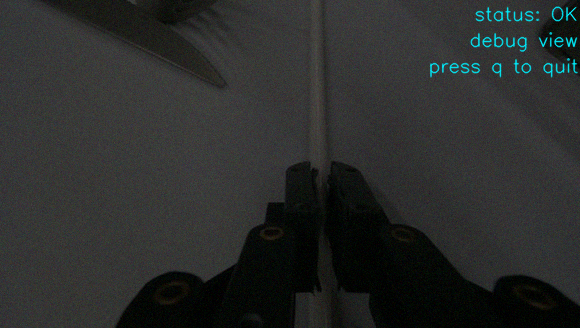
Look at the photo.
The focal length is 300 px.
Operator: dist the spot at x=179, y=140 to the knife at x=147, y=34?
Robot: Roughly 5.2 centimeters.
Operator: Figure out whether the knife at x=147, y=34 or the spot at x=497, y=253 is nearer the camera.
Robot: The spot at x=497, y=253, by the look of it.
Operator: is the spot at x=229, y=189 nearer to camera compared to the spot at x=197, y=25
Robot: yes
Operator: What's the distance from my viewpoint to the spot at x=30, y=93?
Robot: It's roughly 12.8 centimeters from the lens.
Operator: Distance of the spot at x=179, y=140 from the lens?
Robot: It's roughly 11.9 centimeters from the lens.
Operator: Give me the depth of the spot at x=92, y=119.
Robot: Approximately 12.3 centimeters.
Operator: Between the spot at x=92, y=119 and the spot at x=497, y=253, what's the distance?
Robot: About 16.3 centimeters apart.
